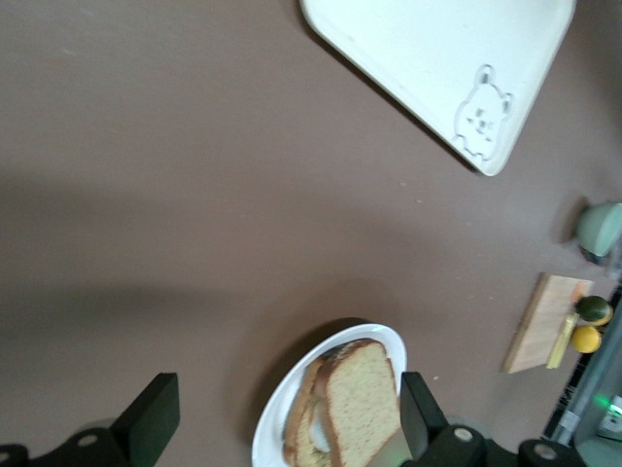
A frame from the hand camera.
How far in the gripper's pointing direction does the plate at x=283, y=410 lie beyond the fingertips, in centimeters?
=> 25.1 centimeters
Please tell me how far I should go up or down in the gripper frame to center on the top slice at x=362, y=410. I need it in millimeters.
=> 155 millimeters down
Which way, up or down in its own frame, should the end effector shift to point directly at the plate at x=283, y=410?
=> Down
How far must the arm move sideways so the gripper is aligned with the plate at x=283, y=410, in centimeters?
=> 2.5 centimeters left
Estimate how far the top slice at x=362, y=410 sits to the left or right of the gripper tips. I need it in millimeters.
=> 64 millimeters right
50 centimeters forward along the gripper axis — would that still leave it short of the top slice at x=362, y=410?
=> No
